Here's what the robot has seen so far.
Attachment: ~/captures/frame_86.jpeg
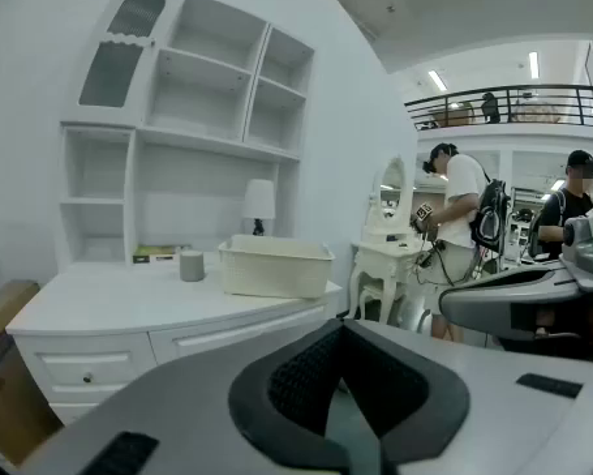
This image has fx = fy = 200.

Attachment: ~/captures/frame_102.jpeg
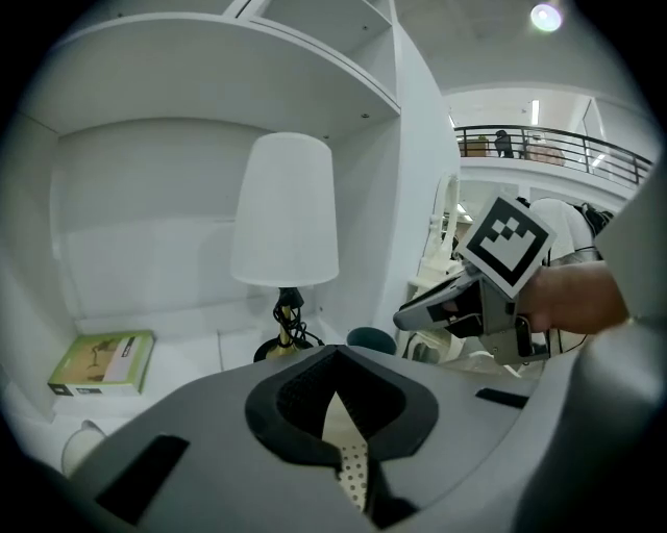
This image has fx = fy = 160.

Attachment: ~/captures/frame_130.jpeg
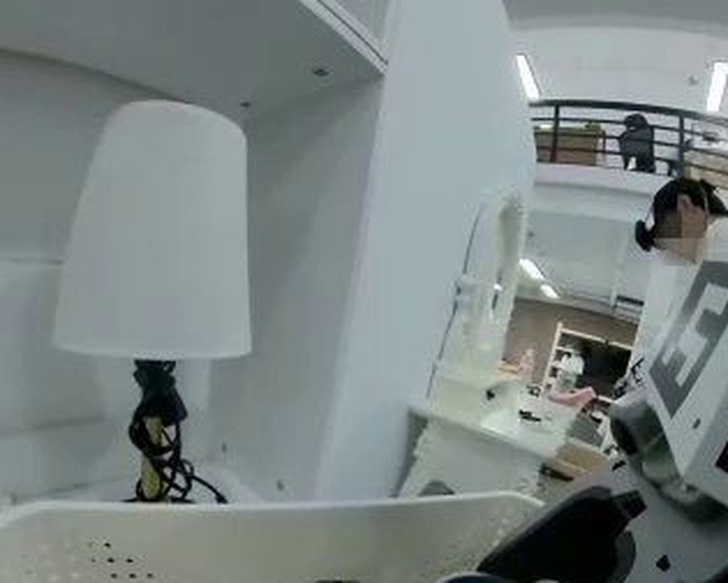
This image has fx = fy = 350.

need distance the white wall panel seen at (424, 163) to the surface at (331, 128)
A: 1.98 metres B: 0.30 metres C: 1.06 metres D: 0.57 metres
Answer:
D: 0.57 metres
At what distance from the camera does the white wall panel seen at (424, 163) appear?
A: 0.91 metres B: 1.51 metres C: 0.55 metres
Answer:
A: 0.91 metres
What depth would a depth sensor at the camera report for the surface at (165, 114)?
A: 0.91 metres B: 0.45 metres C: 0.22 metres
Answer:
C: 0.22 metres
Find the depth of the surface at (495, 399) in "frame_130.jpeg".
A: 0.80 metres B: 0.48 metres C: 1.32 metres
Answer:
C: 1.32 metres
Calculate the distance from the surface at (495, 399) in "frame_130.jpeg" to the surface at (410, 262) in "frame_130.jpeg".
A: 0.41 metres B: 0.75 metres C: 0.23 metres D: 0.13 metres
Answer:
B: 0.75 metres
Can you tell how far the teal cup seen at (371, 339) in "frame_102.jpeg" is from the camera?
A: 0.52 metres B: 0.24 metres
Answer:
B: 0.24 metres
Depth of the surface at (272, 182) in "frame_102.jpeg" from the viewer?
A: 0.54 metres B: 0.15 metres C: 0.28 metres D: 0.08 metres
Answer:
B: 0.15 metres
